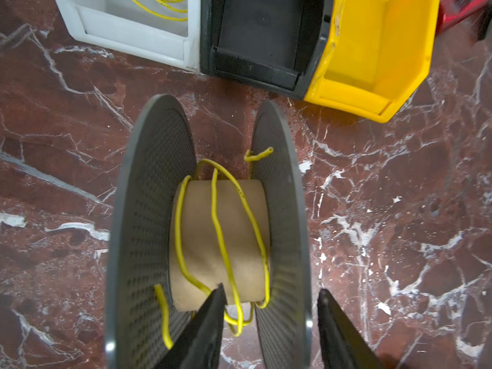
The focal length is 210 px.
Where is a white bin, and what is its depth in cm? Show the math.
Location: (108, 23)
Edge pixels: (71, 35), (199, 35)
Apparent size = 199 − 71 = 128 px
Physical size ≈ 12.4 cm
Distance from the camera = focal length × physical size / apparent size = 210 × 12.4 / 128 = 20.3 cm
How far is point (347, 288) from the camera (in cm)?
30.6
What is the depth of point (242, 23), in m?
0.26
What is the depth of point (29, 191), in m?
0.22
